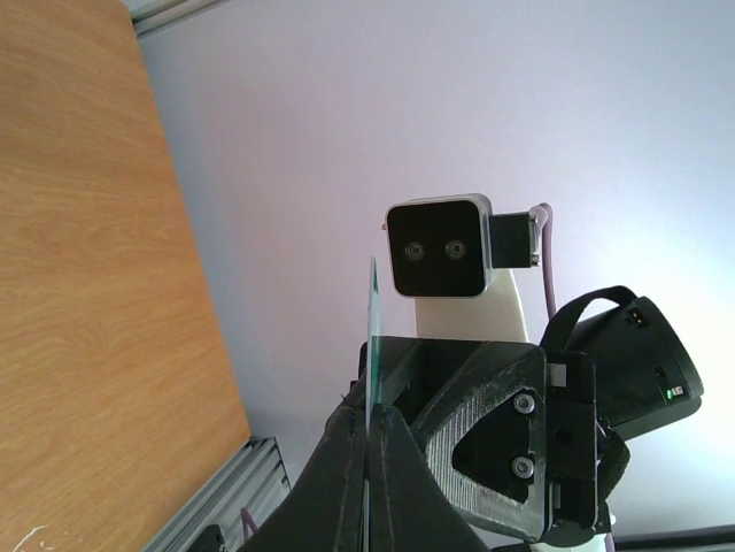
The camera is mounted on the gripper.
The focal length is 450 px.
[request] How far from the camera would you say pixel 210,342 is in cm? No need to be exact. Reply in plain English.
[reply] Around 68 cm.
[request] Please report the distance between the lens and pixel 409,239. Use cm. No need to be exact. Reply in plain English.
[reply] The camera is 20 cm from pixel 409,239.
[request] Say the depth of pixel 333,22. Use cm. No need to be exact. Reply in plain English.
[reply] It's roughly 67 cm from the lens.
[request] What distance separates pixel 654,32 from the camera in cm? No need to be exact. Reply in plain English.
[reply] 59 cm or so.
